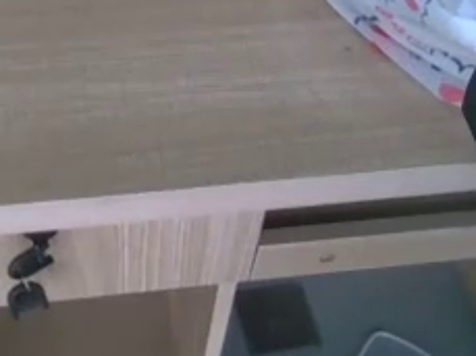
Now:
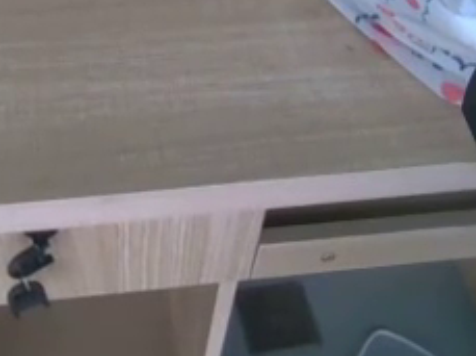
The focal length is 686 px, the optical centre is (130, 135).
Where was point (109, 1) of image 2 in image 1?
[109, 2]
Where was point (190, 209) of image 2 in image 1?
[189, 210]
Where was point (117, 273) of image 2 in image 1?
[116, 275]
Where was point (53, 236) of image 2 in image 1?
[52, 237]
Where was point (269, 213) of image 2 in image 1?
[268, 214]
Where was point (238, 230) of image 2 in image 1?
[237, 231]
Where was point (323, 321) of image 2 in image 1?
[322, 323]
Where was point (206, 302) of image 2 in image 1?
[206, 304]
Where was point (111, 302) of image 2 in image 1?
[110, 304]
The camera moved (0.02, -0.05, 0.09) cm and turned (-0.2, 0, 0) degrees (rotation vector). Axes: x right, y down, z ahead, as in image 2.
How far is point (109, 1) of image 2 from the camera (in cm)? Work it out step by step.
Match in image 1: (109, 2)
Lens distortion: small
Without the rotation = (109, 2) rotated by (0.2, 0, 0) degrees = (109, 0)
Shift in y = 0 - 1 = -1 px, too small to triangulate
Depth ≈ 46.6 cm
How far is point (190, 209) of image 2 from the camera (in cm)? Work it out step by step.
Match in image 1: (189, 210)
Lens distortion: small
Without the rotation = (189, 210) rotated by (0.2, 0, 0) degrees = (189, 208)
Shift in x = 189 - 190 = -1 px, too small to triangulate
Depth ≈ 37.7 cm
